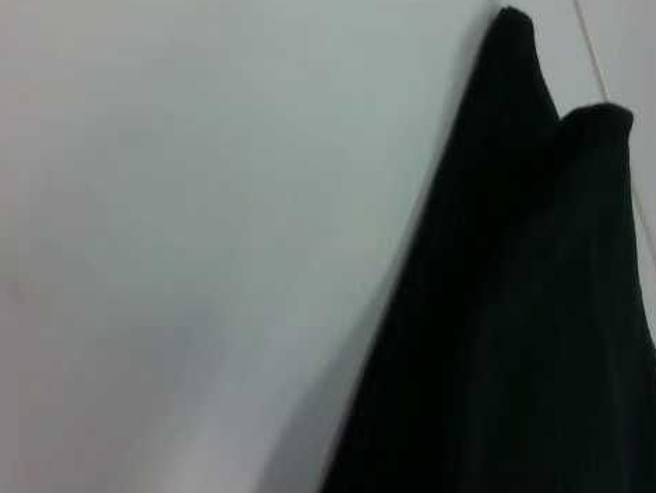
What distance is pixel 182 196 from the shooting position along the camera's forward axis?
16.0 centimetres

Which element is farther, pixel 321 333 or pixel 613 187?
pixel 613 187

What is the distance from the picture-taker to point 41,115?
0.134 meters

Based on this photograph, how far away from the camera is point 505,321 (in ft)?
0.761

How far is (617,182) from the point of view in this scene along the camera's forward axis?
0.906 ft

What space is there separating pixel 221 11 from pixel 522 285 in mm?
117

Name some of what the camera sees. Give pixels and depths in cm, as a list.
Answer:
- shirt [538, 369]: 24.5 cm

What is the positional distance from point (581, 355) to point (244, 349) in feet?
0.421

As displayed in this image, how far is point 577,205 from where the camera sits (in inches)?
10.20

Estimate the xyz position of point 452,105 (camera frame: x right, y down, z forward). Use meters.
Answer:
(0.038, -0.043, 0.259)

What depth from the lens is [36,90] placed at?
5.24 inches

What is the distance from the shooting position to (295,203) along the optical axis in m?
0.191

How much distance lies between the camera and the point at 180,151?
0.160 m

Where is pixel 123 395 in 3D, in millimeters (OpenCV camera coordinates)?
(-36, 26, 147)

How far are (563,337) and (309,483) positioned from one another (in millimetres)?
100

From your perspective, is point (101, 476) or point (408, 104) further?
point (408, 104)

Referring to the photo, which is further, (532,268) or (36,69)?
(532,268)

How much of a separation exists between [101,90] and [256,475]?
0.085m
